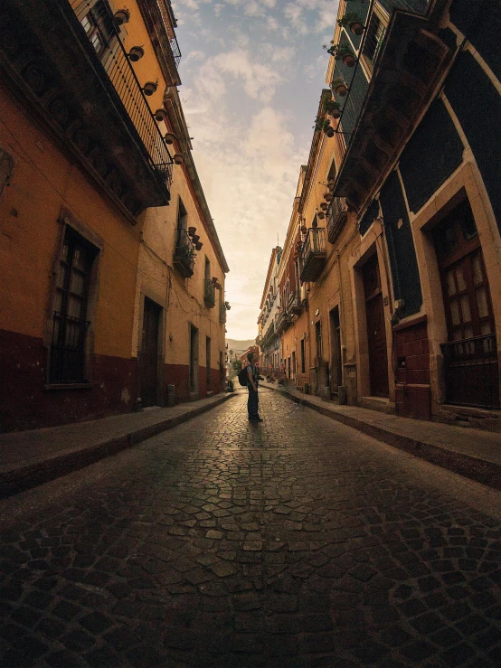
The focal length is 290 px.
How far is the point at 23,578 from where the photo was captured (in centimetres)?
134

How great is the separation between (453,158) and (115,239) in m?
6.28

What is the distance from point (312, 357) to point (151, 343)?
314 inches

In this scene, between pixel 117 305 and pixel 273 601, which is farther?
pixel 117 305

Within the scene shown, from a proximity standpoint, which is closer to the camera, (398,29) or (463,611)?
(463,611)

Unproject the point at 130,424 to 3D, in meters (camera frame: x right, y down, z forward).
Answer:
(-2.00, 1.51, 4.93)

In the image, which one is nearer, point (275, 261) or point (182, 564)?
point (182, 564)

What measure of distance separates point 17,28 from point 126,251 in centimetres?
364

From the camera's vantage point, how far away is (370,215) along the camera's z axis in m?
7.29

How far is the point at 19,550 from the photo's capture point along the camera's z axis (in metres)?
1.57

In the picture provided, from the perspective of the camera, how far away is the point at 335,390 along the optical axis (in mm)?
9789

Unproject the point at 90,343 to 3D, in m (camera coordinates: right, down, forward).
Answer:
(-2.97, 0.17, 5.48)

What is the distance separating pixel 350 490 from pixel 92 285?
5.53m

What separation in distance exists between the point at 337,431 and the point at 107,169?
21.9 feet

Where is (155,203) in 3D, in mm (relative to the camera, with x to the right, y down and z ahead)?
(-2384, -3254, 7359)

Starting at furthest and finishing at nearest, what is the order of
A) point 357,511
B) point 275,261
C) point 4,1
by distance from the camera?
1. point 275,261
2. point 4,1
3. point 357,511

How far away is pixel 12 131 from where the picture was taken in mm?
3838

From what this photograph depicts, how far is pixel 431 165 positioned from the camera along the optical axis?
4.89 m

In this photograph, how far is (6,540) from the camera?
1.67m

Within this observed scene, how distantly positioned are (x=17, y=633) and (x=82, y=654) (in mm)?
275

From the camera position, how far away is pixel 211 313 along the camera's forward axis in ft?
53.1

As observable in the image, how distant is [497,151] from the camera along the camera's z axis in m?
3.64

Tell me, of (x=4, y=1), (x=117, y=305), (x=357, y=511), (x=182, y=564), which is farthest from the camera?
(x=117, y=305)
